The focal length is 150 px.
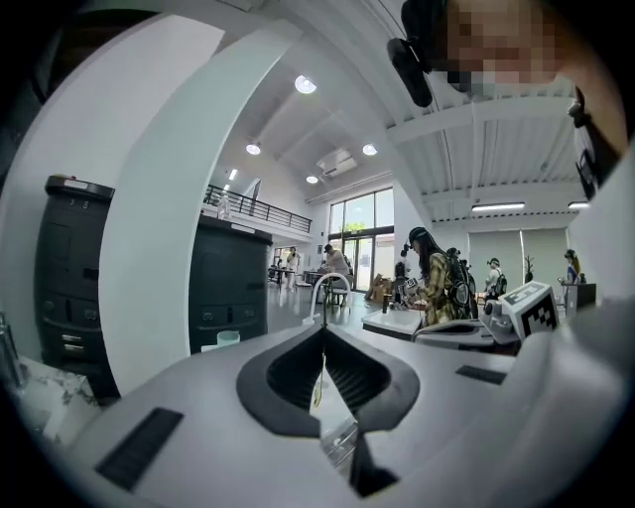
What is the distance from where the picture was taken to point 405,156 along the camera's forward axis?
69.03 inches

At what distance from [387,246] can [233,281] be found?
4.98 metres

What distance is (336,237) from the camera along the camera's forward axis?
6.21 metres

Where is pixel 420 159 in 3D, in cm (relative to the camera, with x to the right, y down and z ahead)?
(143.3, -134.1, 173.0)

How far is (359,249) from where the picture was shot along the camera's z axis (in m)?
5.52

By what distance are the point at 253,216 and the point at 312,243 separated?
2.75 m

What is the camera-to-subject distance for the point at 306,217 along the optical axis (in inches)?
265.38

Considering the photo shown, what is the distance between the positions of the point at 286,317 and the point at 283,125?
518.6cm

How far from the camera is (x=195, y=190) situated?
27.4 centimetres

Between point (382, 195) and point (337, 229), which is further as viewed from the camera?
point (337, 229)

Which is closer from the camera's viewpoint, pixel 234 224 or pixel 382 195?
pixel 234 224

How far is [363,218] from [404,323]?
5.00 metres

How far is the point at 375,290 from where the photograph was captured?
4345 mm

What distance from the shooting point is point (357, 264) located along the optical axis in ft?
17.92

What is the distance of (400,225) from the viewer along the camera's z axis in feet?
14.15

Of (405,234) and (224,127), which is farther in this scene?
(405,234)

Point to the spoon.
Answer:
(318, 386)

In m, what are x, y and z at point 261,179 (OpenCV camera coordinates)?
(-2.259, -2.758, 5.132)
